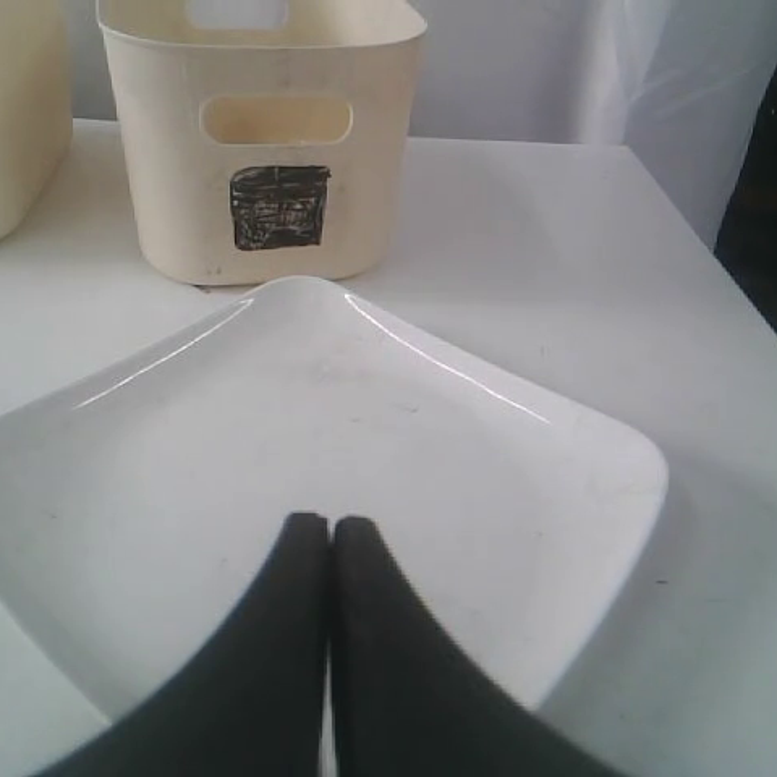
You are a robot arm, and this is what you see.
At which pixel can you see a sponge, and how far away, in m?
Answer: I can't tell, because I don't see any sponge.
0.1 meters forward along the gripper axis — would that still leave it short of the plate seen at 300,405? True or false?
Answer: true
